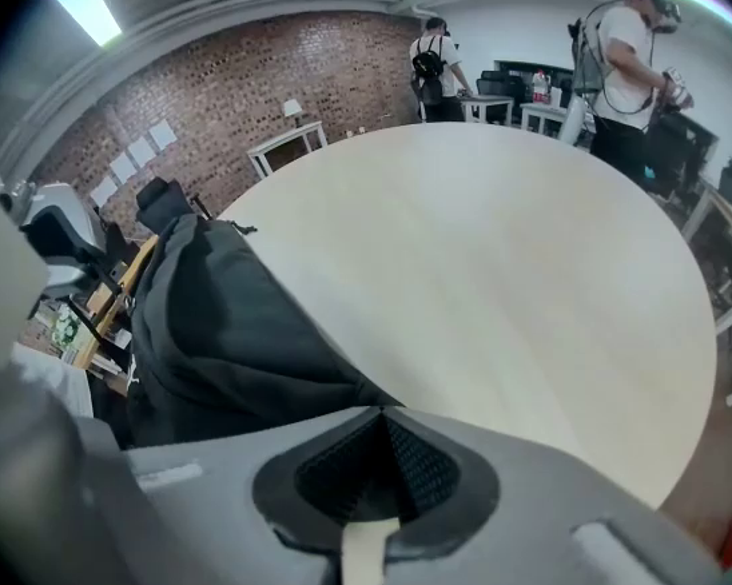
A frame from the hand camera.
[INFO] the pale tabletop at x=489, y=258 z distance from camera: 18 centimetres
